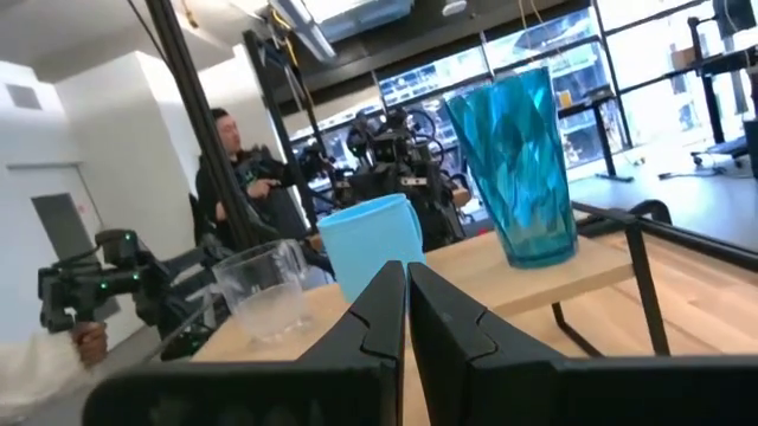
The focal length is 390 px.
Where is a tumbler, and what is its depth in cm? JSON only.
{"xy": [514, 166], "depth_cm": 30.8}
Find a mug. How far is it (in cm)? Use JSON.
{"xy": [370, 256], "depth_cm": 31.7}
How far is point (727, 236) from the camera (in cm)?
228.6
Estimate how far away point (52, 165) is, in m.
3.411
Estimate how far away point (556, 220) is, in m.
0.316
